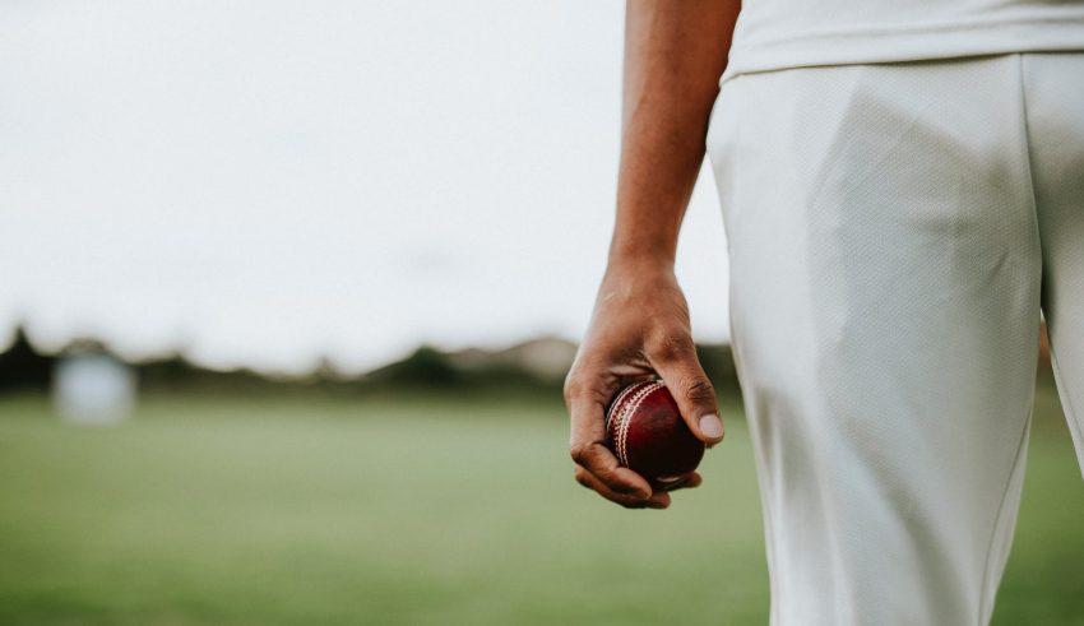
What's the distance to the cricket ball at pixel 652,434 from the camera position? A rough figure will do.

approximately 102 centimeters

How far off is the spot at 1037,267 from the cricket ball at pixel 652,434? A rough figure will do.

approximately 32 centimeters

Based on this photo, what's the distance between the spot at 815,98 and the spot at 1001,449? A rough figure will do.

approximately 21 centimeters

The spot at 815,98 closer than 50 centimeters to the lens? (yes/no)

no

